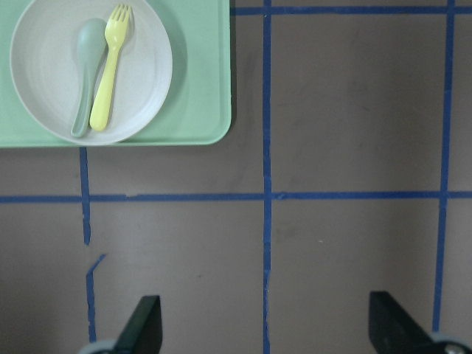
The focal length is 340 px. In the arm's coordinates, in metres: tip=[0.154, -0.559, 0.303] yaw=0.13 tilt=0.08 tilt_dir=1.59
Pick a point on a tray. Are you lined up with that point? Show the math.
Tray: at (194, 117)
Going straight down, the gripper lands at: (246, 214)
Offset right in the image ~ -0.066 m
Offset up in the image ~ 0.132 m
Image right, in the arm's axes = (cos(yaw), sin(yaw)) = (cos(0.13), sin(0.13)) = (0.992, 0.130)
Image up, in the arm's axes = (-sin(yaw), cos(yaw)) = (-0.130, 0.992)
Move = offset right * image right + offset up * image up = -0.066 * (0.992, 0.130) + 0.132 * (-0.130, 0.992) = (-0.083, 0.122) m
New position = tip + move = (0.154, -0.559) + (-0.083, 0.122) = (0.071, -0.437) m
Length of the move = sqrt((-0.083)**2 + 0.122**2) = 0.148 m
Lined up (within 0.02 m)? 0.148 >= 0.02, so no
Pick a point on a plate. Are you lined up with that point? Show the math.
Plate: at (43, 58)
Going straight down, the gripper lands at: (246, 214)
Offset right in the image ~ -0.258 m
Offset up in the image ~ 0.211 m
Image right, in the arm's axes = (cos(yaw), sin(yaw)) = (cos(0.13), sin(0.13)) = (0.992, 0.130)
Image up, in the arm's axes = (-sin(yaw), cos(yaw)) = (-0.130, 0.992)
Move = offset right * image right + offset up * image up = -0.258 * (0.992, 0.130) + 0.211 * (-0.130, 0.992) = (-0.283, 0.176) m
New position = tip + move = (0.154, -0.559) + (-0.283, 0.176) = (-0.129, -0.383) m
Length of the move = sqrt((-0.283)**2 + 0.176**2) = 0.333 m
Lined up (within 0.02 m)? 0.333 >= 0.02, so no
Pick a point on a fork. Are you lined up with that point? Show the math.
Fork: at (116, 25)
Going straight down, the gripper lands at: (246, 214)
Offset right in the image ~ -0.156 m
Offset up in the image ~ 0.243 m
Image right, in the arm's axes = (cos(yaw), sin(yaw)) = (cos(0.13), sin(0.13)) = (0.992, 0.130)
Image up, in the arm's axes = (-sin(yaw), cos(yaw)) = (-0.130, 0.992)
Move = offset right * image right + offset up * image up = -0.156 * (0.992, 0.130) + 0.243 * (-0.130, 0.992) = (-0.186, 0.221) m
New position = tip + move = (0.154, -0.559) + (-0.186, 0.221) = (-0.032, -0.338) m
Length of the move = sqrt((-0.186)**2 + 0.221**2) = 0.289 m
Lined up (within 0.02 m)? 0.289 >= 0.02, so no
